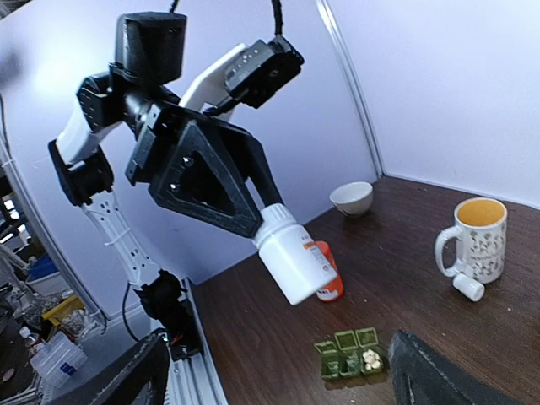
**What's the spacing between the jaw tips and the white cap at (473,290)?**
The white cap at (473,290) lies roughly 40.5 centimeters from the fingertips.

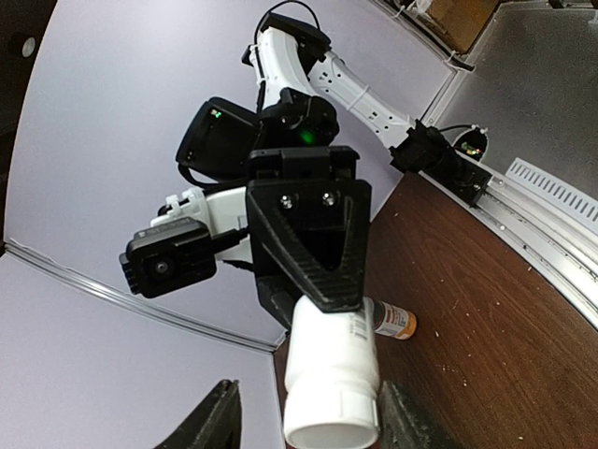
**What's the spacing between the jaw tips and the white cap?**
The white cap lies roughly 1.8 centimeters from the fingertips.

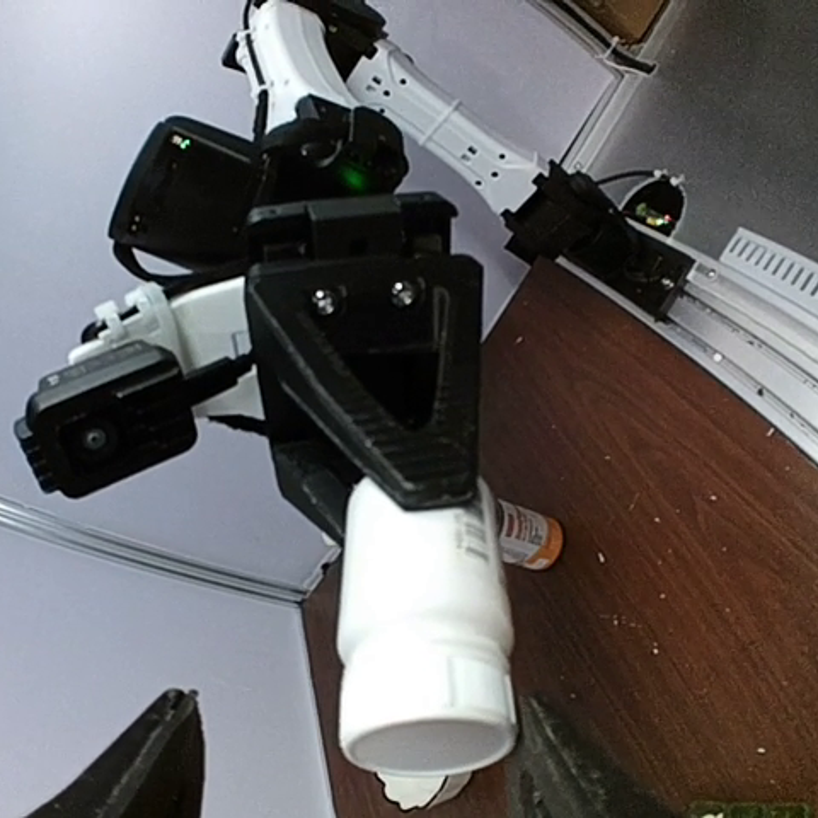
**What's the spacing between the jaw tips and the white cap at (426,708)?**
The white cap at (426,708) lies roughly 2.4 centimeters from the fingertips.

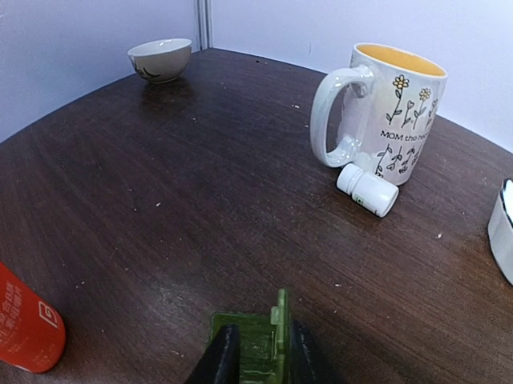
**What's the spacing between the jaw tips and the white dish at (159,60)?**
The white dish at (159,60) lies roughly 43.1 centimeters from the fingertips.

